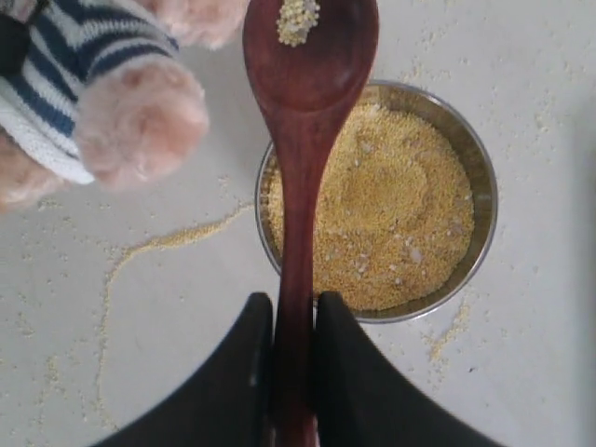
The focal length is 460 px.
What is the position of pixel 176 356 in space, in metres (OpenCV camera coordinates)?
(-0.084, 0.107, 0.325)

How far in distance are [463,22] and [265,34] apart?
0.890 feet

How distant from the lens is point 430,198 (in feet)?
0.924

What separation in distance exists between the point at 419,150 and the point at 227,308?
0.557 feet

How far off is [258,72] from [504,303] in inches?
10.59

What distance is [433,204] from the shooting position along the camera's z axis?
0.921ft

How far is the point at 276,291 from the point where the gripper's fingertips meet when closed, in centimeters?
20.8

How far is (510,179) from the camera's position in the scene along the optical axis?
0.321 m

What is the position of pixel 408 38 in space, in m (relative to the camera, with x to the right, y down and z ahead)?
(0.081, -0.120, 0.336)

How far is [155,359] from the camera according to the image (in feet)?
1.069

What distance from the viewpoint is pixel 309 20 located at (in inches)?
4.42

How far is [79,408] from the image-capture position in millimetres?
326

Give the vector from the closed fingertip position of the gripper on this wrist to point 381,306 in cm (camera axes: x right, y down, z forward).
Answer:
(5.1, 2.9, 15.1)

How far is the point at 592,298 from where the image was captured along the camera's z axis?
1.014 feet

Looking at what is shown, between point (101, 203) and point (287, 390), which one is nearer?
point (287, 390)

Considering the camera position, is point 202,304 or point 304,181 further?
point 202,304

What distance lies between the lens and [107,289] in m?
0.334

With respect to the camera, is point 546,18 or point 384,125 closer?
point 384,125

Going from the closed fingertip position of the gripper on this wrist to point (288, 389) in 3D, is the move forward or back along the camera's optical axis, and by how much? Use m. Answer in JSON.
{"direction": "back", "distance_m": 0.024}

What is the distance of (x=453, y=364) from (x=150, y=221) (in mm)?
234

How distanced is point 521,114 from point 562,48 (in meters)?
0.055

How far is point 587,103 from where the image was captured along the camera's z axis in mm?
323

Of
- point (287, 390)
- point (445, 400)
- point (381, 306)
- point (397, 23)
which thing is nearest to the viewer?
point (287, 390)

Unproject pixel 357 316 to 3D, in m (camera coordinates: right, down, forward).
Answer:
(0.034, 0.063, 0.259)

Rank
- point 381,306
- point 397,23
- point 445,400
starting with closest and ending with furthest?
point 381,306 → point 445,400 → point 397,23

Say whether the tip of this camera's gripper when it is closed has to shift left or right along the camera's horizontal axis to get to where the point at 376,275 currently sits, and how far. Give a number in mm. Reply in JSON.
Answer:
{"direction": "right", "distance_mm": 49}

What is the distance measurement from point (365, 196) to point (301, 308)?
19.8cm
